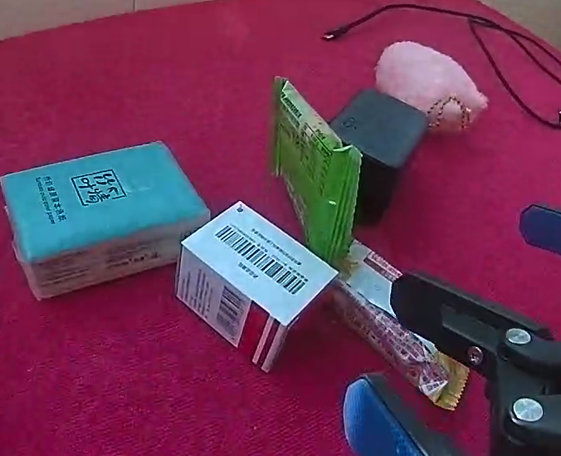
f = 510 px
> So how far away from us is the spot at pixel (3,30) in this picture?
~320 millimeters
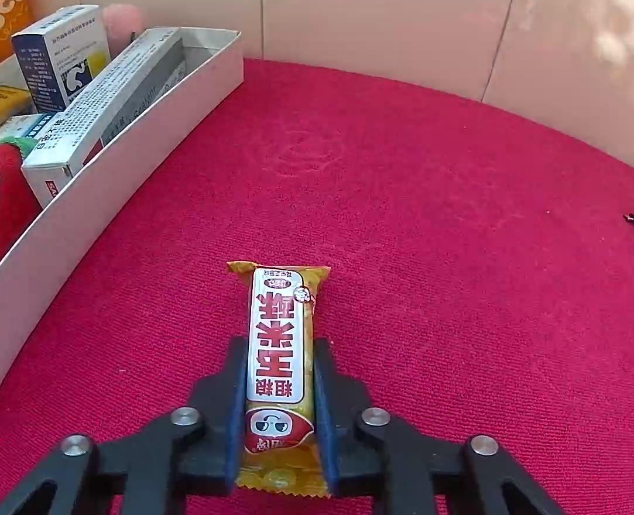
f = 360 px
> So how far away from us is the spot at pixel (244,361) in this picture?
~102 millimeters
